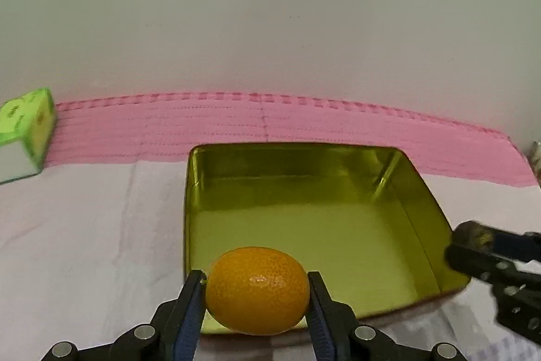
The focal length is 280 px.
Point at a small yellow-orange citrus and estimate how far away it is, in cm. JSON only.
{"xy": [255, 288], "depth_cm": 9.7}
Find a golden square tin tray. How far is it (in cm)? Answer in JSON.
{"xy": [353, 213], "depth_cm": 29.2}
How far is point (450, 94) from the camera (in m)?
0.43
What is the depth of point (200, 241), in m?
0.25
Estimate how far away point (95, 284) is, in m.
0.21
